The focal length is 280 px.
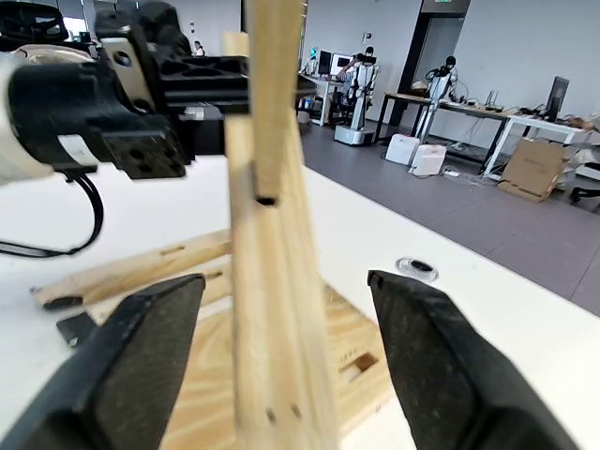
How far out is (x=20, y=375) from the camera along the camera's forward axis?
21.3cm

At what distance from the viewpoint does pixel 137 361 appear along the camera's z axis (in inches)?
2.41

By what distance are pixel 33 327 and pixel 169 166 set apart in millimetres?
213

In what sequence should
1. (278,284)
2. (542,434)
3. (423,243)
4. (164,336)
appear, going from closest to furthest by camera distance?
(542,434) → (164,336) → (278,284) → (423,243)

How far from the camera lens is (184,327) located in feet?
0.279

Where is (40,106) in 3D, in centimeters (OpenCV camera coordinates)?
(-13.4, -7.4, 14.7)

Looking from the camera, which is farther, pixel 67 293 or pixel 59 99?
pixel 67 293

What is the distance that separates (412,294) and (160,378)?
0.218 feet

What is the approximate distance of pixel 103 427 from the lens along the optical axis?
0.170ft

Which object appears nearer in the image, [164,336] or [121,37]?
[164,336]

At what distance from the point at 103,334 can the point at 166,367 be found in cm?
1.9

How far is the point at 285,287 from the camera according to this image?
0.117 metres

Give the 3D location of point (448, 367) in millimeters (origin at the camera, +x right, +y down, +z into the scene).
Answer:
(31, 24, 58)

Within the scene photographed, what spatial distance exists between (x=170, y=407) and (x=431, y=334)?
0.224 ft

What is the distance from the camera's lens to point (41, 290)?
0.266m

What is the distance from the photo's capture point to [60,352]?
0.760 ft

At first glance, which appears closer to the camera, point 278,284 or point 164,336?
point 164,336

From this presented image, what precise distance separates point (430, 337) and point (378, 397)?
0.606 feet

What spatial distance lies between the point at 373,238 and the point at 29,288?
427mm

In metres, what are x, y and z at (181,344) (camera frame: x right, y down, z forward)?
(-0.033, 0.028, 0.083)

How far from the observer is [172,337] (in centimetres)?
7.7

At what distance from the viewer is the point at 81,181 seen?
0.198 metres

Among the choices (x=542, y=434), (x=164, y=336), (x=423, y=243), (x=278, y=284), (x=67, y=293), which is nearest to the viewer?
(x=542, y=434)
